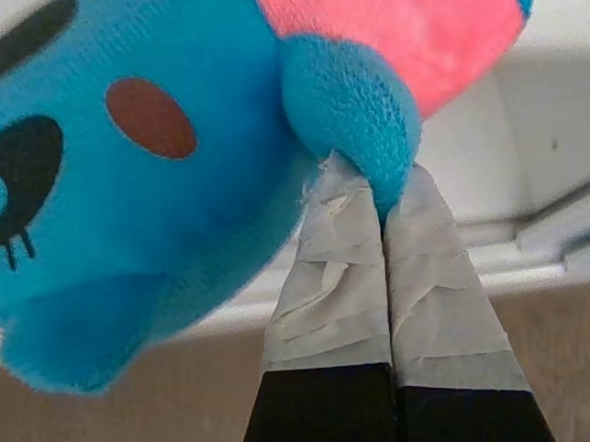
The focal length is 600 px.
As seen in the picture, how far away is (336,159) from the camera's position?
0.127 meters

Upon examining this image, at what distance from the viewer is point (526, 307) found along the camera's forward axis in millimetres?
901

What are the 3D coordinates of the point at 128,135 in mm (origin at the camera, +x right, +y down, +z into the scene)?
(-35, -18, 128)

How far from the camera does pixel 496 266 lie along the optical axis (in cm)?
84.5

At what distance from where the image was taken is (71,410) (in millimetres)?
743

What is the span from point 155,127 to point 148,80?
0.41 inches

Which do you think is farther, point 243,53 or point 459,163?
point 459,163

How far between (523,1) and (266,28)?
65 millimetres

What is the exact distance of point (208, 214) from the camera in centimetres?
13.6

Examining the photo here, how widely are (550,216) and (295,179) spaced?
0.712 m

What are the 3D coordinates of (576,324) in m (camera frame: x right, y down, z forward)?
(0.431, 0.158, 0.910)

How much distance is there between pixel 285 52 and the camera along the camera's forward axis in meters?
0.132

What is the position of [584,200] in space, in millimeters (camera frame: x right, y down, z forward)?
(343, -25, 698)

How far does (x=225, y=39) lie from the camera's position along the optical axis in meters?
0.131

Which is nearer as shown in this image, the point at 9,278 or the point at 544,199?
the point at 9,278

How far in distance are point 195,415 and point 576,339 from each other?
57.1 centimetres

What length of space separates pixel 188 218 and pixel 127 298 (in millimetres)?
21

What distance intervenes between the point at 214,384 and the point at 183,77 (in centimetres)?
69.9

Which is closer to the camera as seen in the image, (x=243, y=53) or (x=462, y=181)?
(x=243, y=53)

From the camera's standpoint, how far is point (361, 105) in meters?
0.121

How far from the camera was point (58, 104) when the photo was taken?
0.128 m
